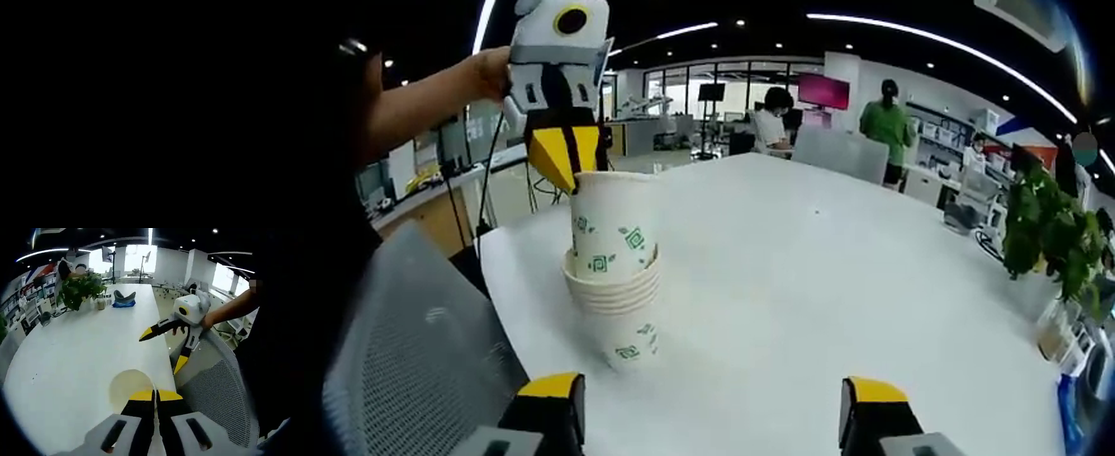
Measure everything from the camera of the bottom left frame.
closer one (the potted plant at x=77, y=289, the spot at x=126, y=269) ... potted plant at x=77, y=289
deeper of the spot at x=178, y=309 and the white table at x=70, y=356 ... white table at x=70, y=356
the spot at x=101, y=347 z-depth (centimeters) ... 38.8
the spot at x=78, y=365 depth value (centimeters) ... 30.2
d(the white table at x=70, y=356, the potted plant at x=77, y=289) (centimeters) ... 42.7
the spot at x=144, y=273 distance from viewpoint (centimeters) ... 250.4
